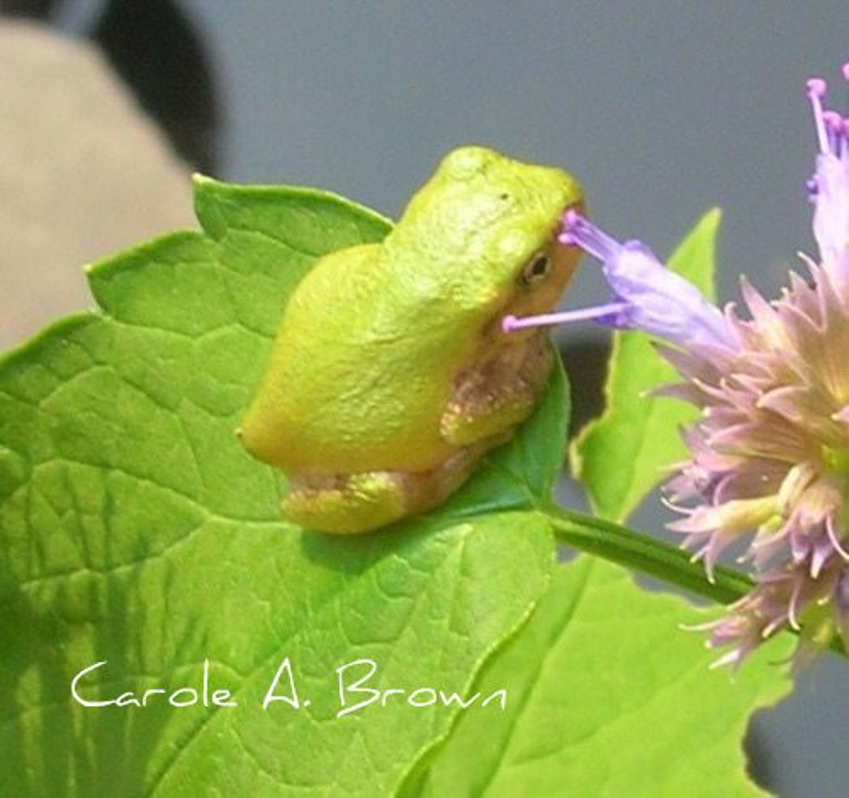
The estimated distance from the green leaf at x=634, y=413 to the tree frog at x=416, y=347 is 0.026 m.
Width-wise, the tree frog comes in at 0.011 m.
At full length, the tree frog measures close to 0.019 m.
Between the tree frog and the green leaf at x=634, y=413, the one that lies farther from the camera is the green leaf.
